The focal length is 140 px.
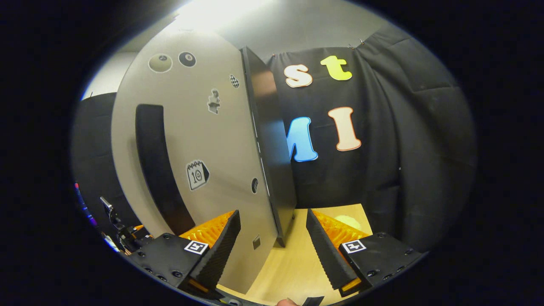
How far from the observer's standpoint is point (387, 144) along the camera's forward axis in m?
0.599

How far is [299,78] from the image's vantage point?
771 millimetres

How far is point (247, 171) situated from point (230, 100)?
0.189 metres

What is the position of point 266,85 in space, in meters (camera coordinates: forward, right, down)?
(0.468, -0.028, -0.316)

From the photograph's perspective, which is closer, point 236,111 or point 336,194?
point 236,111

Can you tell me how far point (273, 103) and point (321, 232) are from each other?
53.5 cm

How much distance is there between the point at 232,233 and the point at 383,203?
3.273ft

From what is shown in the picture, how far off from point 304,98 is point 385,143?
600 millimetres

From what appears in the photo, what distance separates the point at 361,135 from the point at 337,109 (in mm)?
230

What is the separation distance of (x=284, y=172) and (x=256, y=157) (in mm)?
209

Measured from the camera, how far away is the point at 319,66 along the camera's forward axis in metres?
0.723

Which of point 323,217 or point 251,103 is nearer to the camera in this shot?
point 323,217

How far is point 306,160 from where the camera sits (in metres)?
0.787

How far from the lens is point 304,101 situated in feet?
2.542

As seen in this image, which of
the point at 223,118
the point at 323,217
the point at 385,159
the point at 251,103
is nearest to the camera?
the point at 323,217

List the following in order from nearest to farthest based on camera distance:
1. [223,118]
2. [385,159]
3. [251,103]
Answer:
[223,118] → [251,103] → [385,159]

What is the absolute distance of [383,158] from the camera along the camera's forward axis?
0.621 metres

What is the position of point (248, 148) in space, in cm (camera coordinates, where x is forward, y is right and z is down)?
(32.6, -6.0, -2.2)

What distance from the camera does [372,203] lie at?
68.5 centimetres

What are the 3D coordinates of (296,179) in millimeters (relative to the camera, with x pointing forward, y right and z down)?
(818, 146, 163)

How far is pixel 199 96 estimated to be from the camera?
0.188m

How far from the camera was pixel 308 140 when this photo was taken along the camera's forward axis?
764mm
